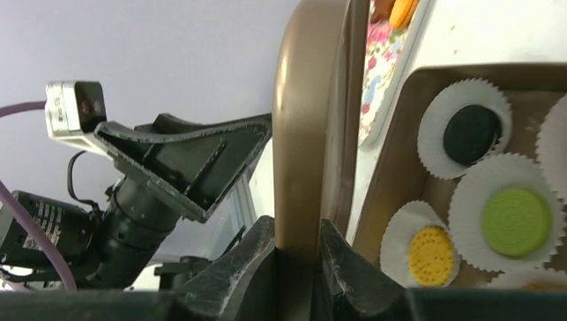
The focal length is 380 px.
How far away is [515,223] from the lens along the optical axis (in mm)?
237

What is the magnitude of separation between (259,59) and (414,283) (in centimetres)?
48.5

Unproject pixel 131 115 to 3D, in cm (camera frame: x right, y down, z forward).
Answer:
(-26.4, -7.9, 68.5)

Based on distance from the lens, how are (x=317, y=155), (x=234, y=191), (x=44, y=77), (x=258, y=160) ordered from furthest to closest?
(x=234, y=191)
(x=258, y=160)
(x=44, y=77)
(x=317, y=155)

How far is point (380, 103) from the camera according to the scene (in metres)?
0.403

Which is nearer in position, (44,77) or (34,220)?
(34,220)

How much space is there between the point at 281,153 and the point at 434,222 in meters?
0.246

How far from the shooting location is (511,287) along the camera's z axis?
21.8 cm

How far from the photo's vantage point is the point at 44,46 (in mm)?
593

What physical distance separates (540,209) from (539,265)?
37 millimetres

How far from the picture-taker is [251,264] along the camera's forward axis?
0.306ft

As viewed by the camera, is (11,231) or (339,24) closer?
(339,24)

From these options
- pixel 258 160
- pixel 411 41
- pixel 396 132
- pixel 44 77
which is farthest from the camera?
pixel 258 160

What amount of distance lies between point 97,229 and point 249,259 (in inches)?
11.03

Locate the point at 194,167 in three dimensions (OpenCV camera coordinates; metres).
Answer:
(-0.065, 0.005, 0.286)

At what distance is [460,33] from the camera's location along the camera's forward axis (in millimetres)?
331

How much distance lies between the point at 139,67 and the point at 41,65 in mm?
142

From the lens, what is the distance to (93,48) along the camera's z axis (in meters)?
0.611

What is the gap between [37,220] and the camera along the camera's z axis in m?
0.299

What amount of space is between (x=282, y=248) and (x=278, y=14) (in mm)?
597

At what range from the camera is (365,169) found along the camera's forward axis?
41.7cm

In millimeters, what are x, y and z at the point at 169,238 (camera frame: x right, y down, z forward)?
(-246, 171, 839)

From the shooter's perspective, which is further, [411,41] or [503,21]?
[411,41]
